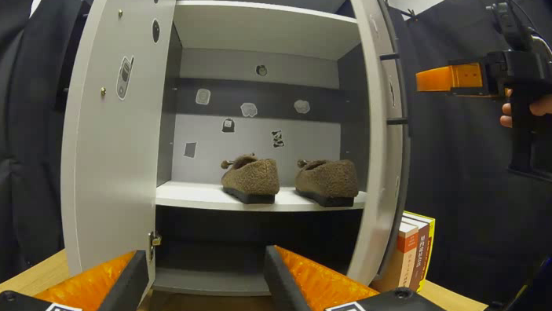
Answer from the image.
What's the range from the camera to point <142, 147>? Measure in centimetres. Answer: 31.8 cm
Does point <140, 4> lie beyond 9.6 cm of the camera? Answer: yes
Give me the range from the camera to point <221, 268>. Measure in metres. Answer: 0.541 m
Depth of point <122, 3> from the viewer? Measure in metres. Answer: 0.184 m
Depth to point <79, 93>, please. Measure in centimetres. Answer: 14.8 cm
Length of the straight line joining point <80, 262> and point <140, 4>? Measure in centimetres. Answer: 34.8 cm
